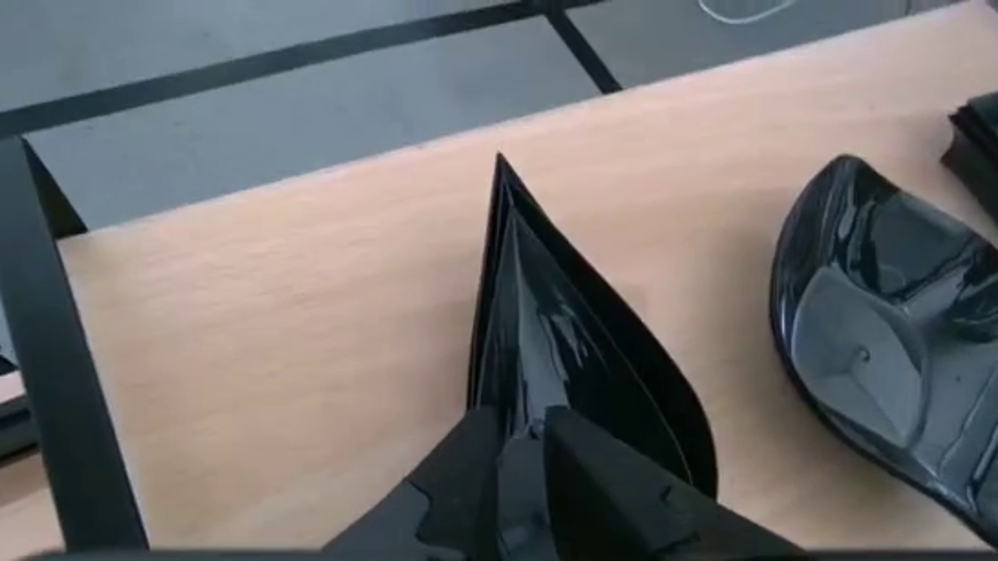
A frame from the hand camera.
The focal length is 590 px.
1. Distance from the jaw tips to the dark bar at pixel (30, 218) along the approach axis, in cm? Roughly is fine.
3 centimeters forward.
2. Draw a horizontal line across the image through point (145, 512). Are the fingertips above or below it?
In the image, the fingertips are above point (145, 512).
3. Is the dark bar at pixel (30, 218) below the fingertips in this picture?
No.
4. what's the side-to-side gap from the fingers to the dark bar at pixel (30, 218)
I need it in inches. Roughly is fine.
Probably 4 inches to the left.
